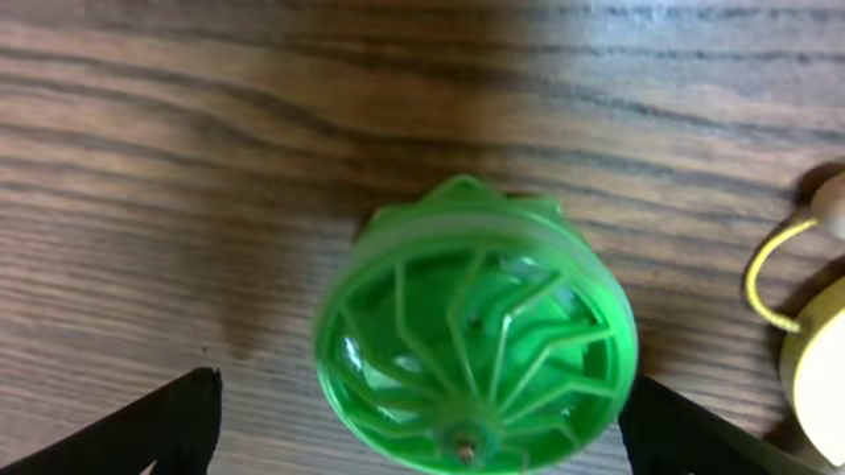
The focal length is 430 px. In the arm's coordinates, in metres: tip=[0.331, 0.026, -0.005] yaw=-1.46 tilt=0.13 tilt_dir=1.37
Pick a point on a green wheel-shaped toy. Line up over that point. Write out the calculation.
Green wheel-shaped toy: at (475, 348)
Going straight down, the gripper lands at: (420, 390)
Error right in the image ≈ 0.011 m
Error up in the image ≈ 0.029 m
Image right, in the arm's axes = (cos(yaw), sin(yaw)) = (cos(-1.46), sin(-1.46)) = (0.111, -0.994)
Image up, in the arm's axes = (-sin(yaw), cos(yaw)) = (0.994, 0.111)
Move = error right × image right + error up × image up = 0.011 × (0.111, -0.994) + 0.029 × (0.994, 0.111) = (0.030, -0.008) m
New position = tip + move = (0.331, 0.026) + (0.030, -0.008) = (0.361, 0.018) m
Length of the move = √(0.030² + (-0.008)²) = 0.031 m
Already lined up (within 0.02 m)? 0.031 ≥ 0.02, so no
